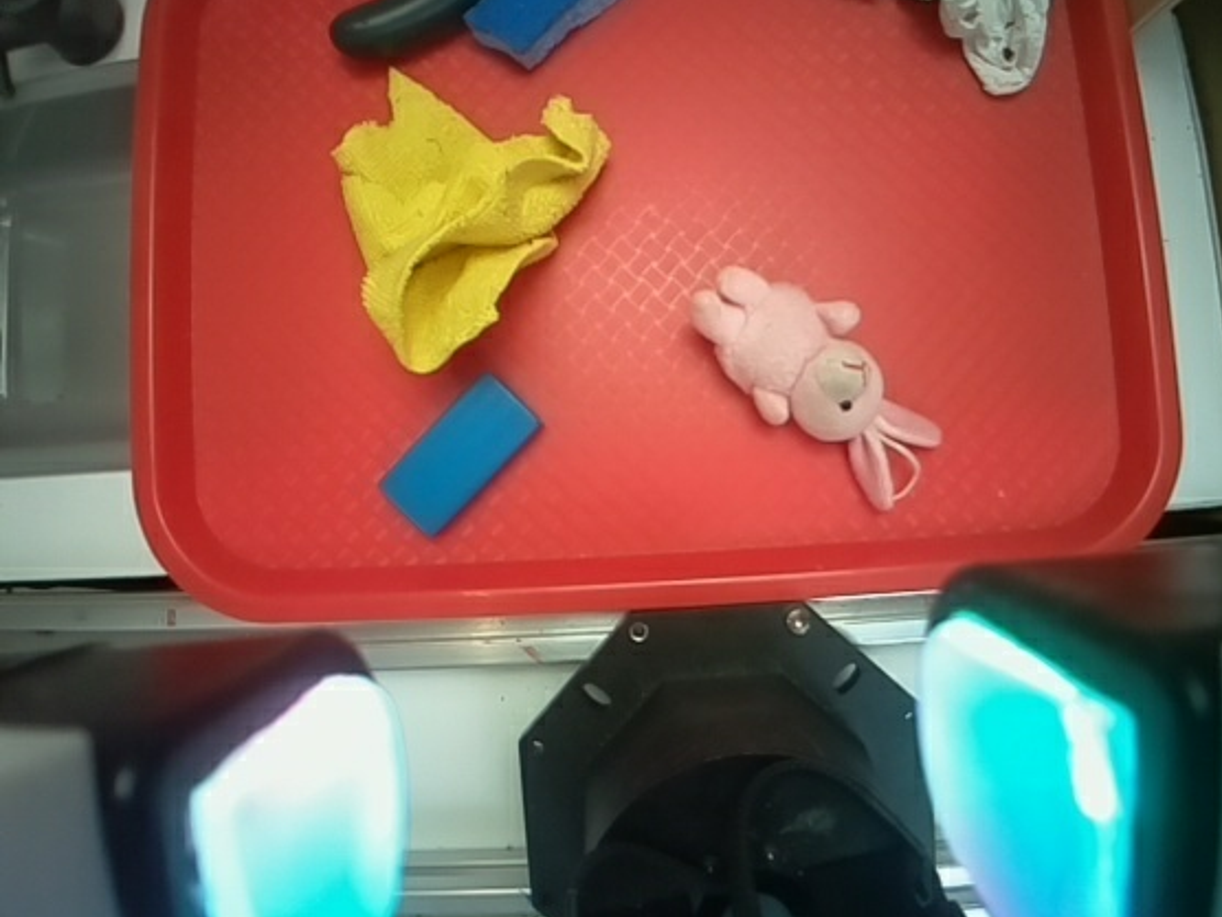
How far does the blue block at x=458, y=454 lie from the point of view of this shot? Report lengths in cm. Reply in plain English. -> The blue block at x=458, y=454 sits 28.5 cm from the camera.
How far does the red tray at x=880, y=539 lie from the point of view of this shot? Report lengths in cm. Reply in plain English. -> The red tray at x=880, y=539 sits 29.1 cm from the camera.
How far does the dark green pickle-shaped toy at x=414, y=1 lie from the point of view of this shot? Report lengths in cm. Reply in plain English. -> The dark green pickle-shaped toy at x=414, y=1 sits 28.3 cm from the camera.
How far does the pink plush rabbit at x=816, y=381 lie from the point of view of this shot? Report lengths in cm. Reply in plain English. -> The pink plush rabbit at x=816, y=381 sits 27.2 cm from the camera.
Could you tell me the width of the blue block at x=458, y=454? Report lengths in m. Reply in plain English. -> Edge to edge, the blue block at x=458, y=454 spans 0.031 m.
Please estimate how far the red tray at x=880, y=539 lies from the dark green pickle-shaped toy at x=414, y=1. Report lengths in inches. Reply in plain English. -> Measured in 3D, the distance from the red tray at x=880, y=539 to the dark green pickle-shaped toy at x=414, y=1 is 11.3 in.
